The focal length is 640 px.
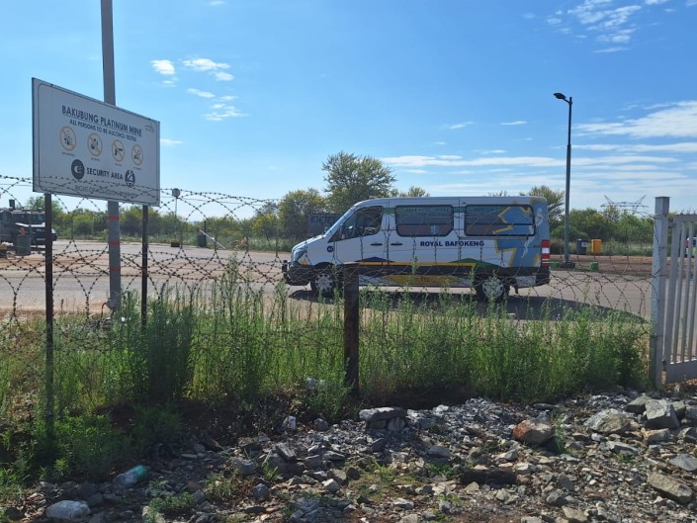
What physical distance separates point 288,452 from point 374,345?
1.81 meters

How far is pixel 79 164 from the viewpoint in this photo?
20.7 feet

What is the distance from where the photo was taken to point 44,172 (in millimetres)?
5794

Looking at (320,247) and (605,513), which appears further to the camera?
(320,247)

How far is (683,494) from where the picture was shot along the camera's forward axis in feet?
13.7

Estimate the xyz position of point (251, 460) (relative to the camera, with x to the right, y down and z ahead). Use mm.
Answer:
(-694, 1421, 4561)

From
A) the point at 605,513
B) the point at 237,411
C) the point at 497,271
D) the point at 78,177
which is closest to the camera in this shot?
the point at 605,513

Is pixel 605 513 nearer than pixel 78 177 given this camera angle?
Yes

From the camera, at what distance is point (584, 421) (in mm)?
5682

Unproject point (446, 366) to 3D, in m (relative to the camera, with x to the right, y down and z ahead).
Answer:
(0.96, 1.02, 6.28)

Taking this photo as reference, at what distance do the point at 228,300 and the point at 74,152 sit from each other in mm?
2194

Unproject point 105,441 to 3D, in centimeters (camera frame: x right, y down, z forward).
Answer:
(-170, 126, 444)

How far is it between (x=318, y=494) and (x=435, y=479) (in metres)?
0.88

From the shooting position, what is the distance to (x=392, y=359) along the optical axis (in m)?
6.12

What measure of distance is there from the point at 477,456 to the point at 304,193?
153 feet

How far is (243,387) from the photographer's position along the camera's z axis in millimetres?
5556

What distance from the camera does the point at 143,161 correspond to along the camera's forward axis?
7.55 m

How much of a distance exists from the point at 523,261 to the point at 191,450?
1060cm

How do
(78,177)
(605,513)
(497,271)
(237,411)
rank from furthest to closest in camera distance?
(497,271) → (78,177) → (237,411) → (605,513)

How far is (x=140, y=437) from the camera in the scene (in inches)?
186

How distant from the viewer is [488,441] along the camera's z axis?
16.9 feet

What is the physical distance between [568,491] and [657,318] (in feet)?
10.6

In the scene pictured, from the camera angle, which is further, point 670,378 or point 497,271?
point 497,271
